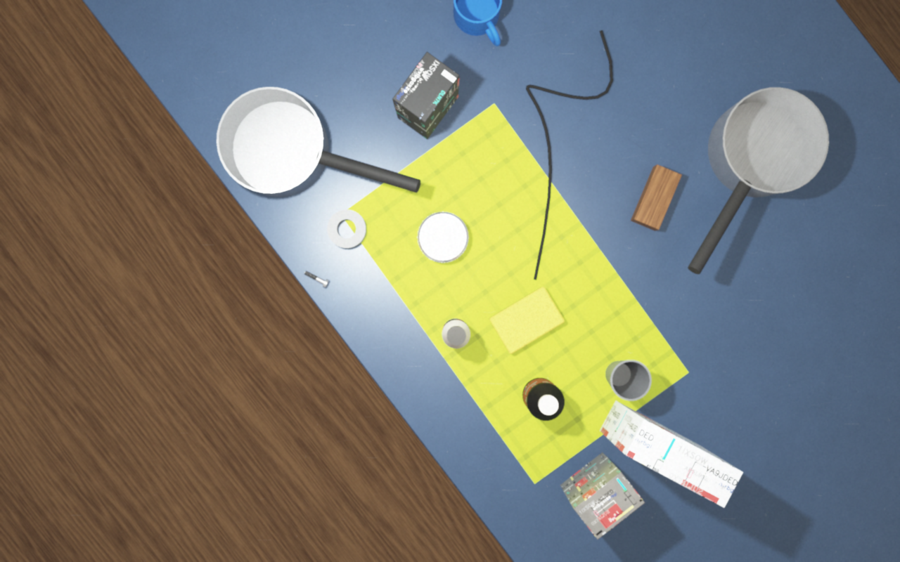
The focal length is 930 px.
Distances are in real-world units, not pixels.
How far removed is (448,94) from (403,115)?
9.4 cm

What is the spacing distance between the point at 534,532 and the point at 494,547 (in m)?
0.767

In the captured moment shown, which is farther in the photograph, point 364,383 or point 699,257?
point 364,383

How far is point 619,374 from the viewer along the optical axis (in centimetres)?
157.4

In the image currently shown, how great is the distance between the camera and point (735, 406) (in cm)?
158.0

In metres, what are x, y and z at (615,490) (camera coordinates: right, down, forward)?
(0.251, 0.318, 1.408)

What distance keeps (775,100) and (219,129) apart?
916 millimetres

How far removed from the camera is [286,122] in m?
1.578

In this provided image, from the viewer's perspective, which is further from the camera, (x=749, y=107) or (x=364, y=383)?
(x=364, y=383)

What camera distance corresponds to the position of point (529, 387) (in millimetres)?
1515

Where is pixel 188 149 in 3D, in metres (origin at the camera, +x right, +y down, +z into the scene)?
(-0.649, -0.328, 2.313)

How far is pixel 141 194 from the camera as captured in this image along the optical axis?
7.584ft

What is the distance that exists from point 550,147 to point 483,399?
0.442 meters

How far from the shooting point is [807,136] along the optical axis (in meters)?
1.559

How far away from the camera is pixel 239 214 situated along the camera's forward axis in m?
2.312

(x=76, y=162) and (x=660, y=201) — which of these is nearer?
(x=660, y=201)

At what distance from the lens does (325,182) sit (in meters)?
1.581

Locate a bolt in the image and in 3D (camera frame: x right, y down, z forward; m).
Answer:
(317, 279), at (-0.223, -0.003, 1.568)
